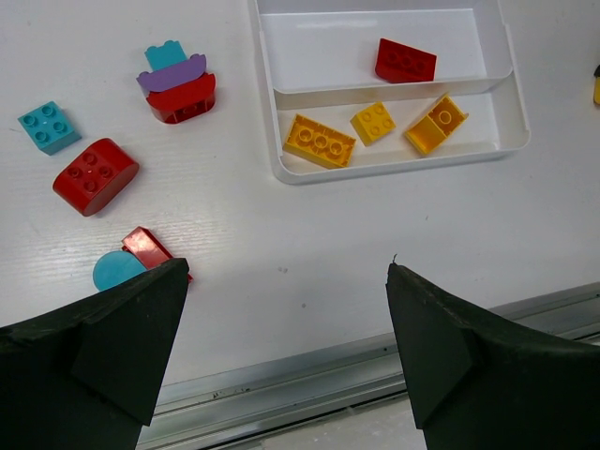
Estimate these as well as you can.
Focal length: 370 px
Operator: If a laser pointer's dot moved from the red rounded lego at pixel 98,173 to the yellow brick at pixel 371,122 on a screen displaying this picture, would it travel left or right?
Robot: Right
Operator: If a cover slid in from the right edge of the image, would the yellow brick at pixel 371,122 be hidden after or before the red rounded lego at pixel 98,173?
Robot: Before
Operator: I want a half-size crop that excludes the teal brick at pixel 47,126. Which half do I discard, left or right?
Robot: Left
